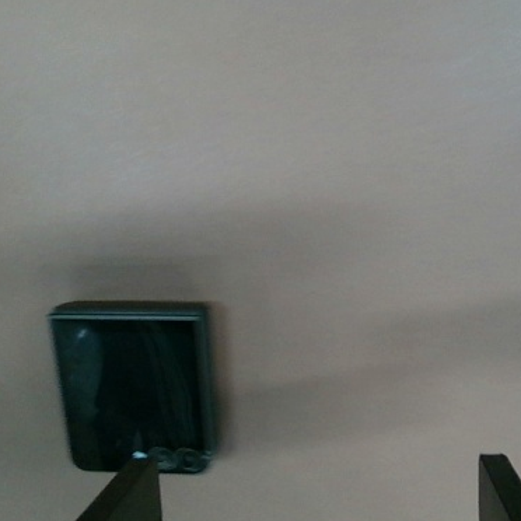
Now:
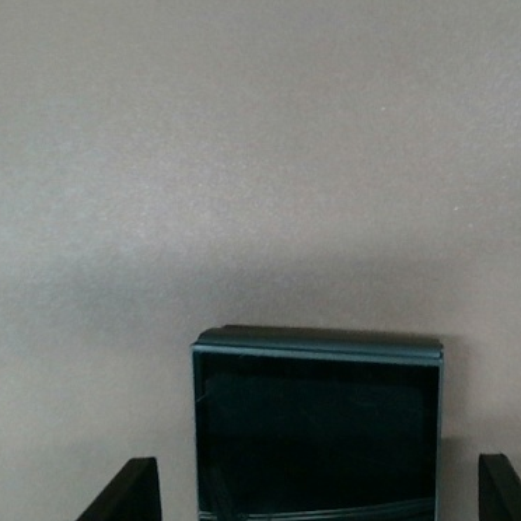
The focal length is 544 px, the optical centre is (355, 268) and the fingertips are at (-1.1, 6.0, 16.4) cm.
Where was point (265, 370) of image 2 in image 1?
[126, 328]
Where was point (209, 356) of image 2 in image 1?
[67, 322]
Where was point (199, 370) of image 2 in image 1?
[59, 333]
